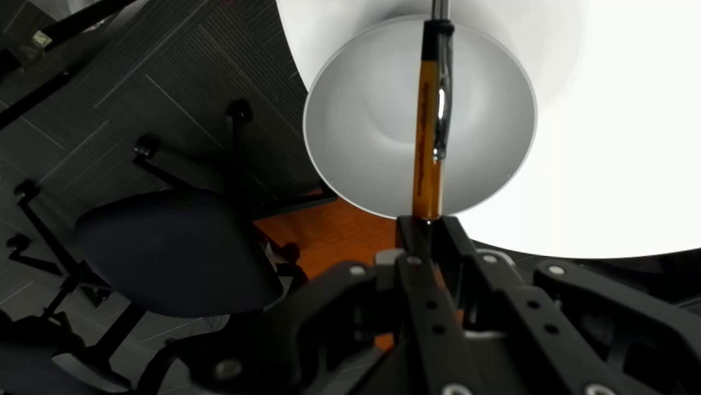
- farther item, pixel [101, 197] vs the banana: not in the image
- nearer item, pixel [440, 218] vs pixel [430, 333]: pixel [430, 333]
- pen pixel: [428, 131]
